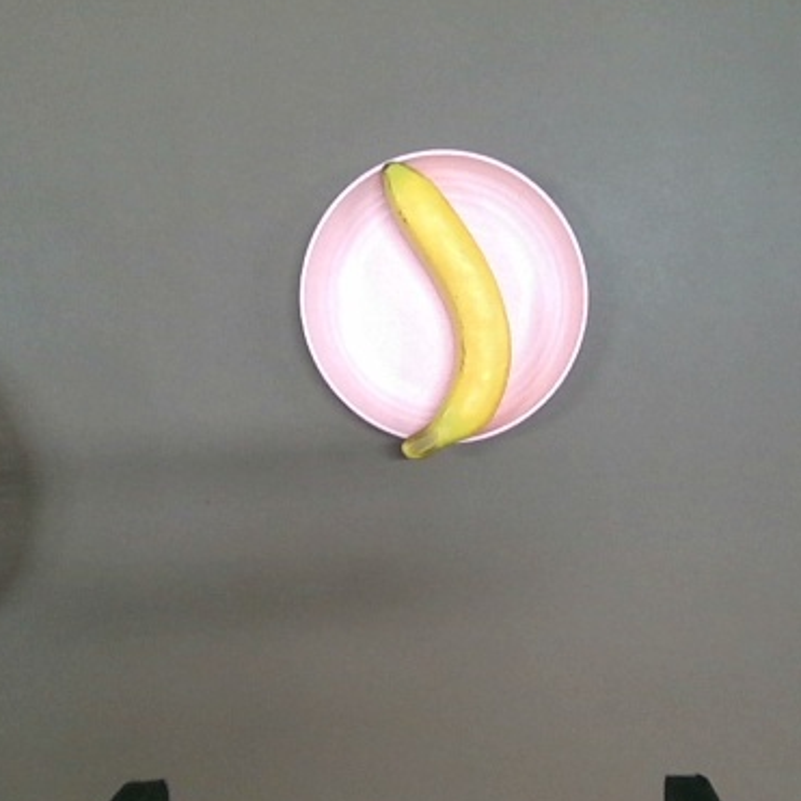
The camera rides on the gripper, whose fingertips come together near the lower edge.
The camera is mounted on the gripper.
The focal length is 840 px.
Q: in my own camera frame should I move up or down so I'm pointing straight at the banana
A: Up.
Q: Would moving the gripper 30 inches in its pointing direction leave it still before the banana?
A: No.
